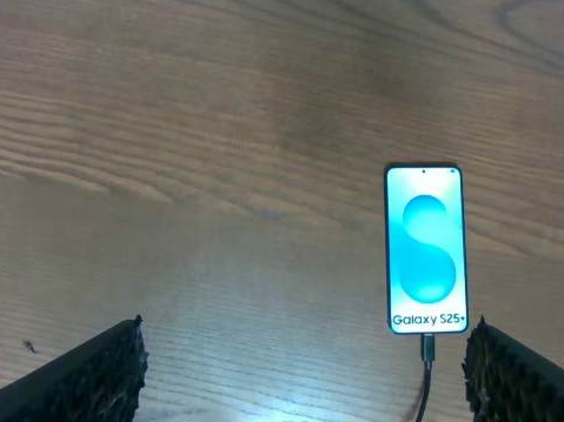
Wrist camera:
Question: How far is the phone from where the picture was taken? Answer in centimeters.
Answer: 36.0cm

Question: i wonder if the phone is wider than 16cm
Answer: No

